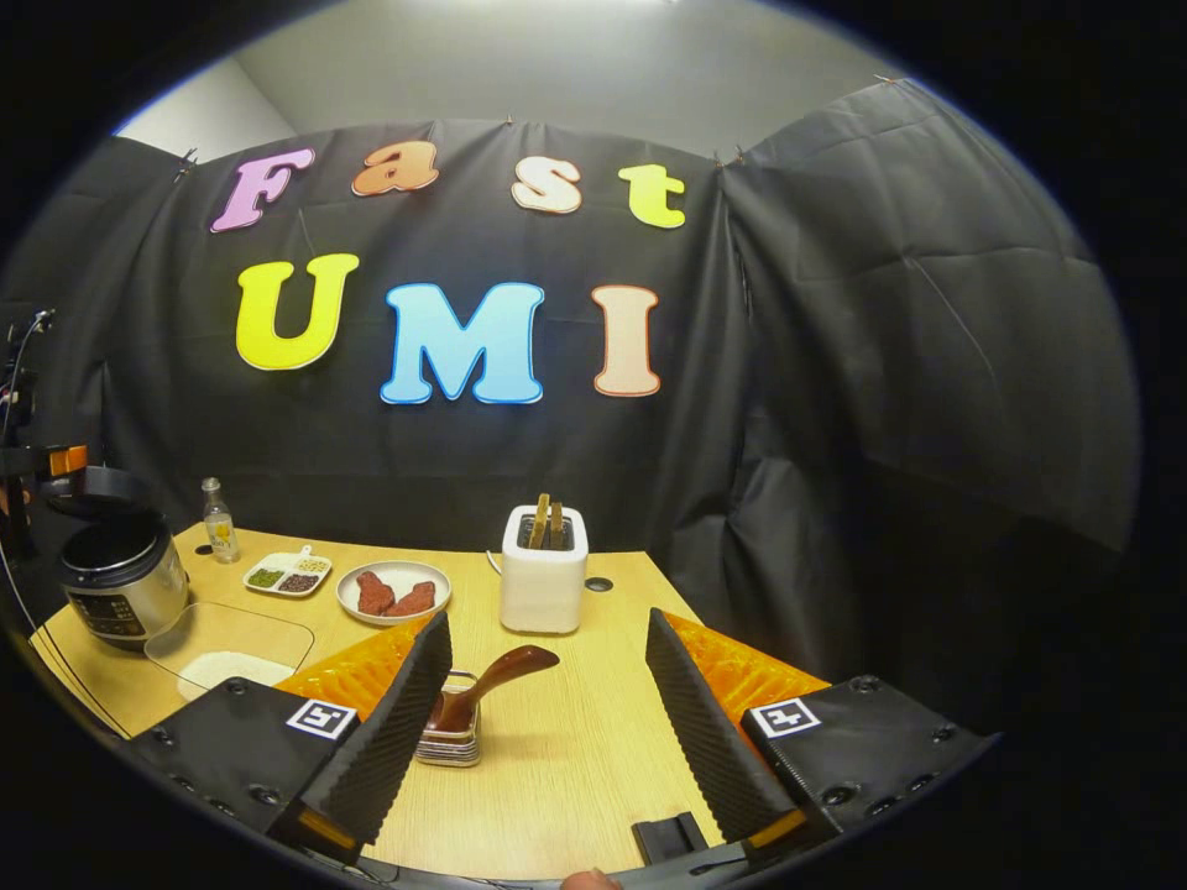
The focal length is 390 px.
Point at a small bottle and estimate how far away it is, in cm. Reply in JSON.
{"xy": [219, 521], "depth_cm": 57.4}
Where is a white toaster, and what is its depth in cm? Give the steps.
Pixel: (543, 572)
Opposite edges: (501, 568), (585, 568)
Span in pixels = 585 - 501 = 84 px
Physical span: about 11.3 cm
Distance from the camera = focal length * physical span / span in pixels = 390 * 11.3 / 84 = 52.5 cm
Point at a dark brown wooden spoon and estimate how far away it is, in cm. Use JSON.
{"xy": [455, 715], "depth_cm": 24.8}
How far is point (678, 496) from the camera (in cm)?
93.7
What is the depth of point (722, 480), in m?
0.879
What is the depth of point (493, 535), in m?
0.910
